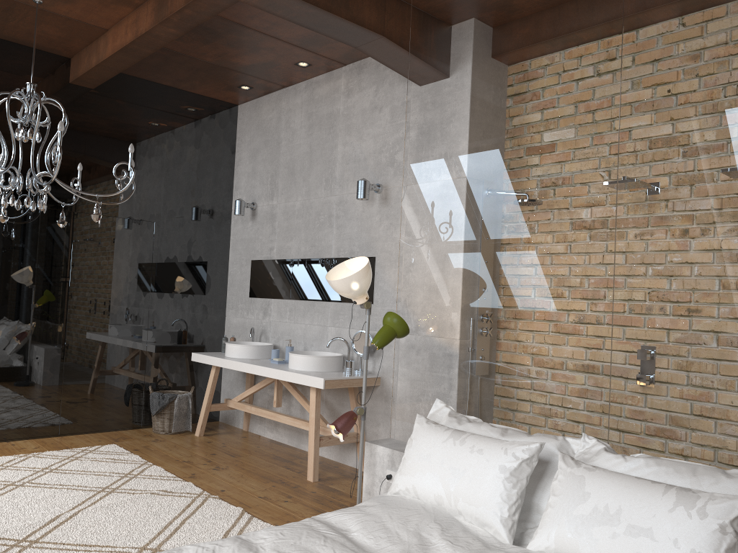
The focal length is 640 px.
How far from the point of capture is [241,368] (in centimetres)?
539

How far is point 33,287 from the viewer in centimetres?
550

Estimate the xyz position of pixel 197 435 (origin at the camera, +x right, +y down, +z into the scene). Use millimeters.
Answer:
(-1587, 1480, 5927)

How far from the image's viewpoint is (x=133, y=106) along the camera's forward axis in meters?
6.08

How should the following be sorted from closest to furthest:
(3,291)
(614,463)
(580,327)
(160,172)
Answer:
1. (614,463)
2. (580,327)
3. (3,291)
4. (160,172)

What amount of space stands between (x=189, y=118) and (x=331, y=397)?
10.5 ft

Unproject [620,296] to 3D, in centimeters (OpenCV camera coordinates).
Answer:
(115, 9, 292)

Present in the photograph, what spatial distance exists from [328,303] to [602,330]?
2900 millimetres

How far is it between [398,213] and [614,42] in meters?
2.21

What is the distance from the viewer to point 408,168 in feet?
13.1

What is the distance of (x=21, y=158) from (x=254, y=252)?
241 cm

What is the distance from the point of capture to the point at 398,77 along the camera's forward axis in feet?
16.5

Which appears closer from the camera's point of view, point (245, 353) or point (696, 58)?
point (696, 58)

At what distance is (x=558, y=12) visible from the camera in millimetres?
3263

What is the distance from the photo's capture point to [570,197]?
10.3ft

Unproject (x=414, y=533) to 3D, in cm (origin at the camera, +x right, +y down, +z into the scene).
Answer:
(18, 102, 254)

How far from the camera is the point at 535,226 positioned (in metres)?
3.28

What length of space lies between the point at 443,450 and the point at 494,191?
4.69 ft

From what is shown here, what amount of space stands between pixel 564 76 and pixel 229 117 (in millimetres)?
4384

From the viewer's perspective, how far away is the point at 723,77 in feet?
8.71

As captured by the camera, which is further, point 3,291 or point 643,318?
point 3,291

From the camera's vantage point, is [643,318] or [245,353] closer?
[643,318]

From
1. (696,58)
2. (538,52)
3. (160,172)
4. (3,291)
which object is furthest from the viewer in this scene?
(160,172)
